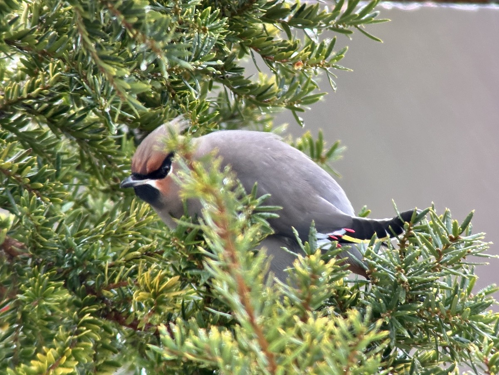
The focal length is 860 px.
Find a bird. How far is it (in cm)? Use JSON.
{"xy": [274, 181], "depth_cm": 49.7}
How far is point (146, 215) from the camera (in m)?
0.427
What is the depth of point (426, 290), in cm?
35.9
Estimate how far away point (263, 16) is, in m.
0.422
